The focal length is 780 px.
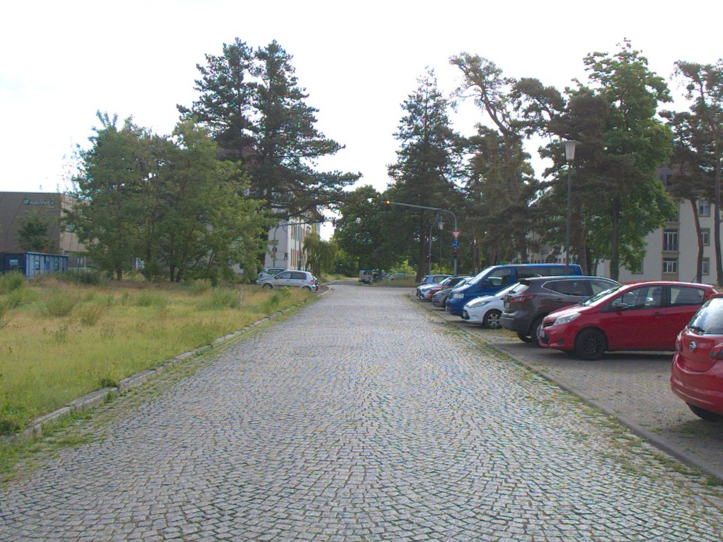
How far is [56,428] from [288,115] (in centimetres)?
6065

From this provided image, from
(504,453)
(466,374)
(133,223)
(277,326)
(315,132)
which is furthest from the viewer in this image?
(315,132)

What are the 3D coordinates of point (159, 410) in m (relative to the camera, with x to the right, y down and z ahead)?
(-2.32, 1.53, 9.02)

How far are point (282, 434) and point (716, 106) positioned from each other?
74.9m

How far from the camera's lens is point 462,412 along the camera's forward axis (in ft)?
29.4

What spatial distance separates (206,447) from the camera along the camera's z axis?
711 centimetres

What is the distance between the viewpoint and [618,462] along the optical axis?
6744mm

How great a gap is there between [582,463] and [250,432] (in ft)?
10.2

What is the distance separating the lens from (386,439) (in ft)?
24.0

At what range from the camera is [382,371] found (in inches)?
495

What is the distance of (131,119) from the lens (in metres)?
49.1

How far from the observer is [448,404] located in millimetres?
9436

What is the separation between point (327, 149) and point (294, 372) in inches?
2441

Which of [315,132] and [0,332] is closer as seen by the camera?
[0,332]

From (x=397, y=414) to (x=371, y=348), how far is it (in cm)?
759

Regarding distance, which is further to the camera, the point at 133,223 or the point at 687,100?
the point at 687,100

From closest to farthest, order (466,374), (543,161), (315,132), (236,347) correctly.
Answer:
(466,374), (236,347), (543,161), (315,132)

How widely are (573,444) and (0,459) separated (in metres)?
5.17

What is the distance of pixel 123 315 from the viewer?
2352 centimetres

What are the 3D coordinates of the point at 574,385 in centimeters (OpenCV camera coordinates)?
(320, 164, 1170)

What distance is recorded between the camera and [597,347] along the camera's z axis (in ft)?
49.2

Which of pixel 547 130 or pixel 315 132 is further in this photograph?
pixel 315 132

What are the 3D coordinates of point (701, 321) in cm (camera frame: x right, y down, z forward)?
(381, 54, 872)
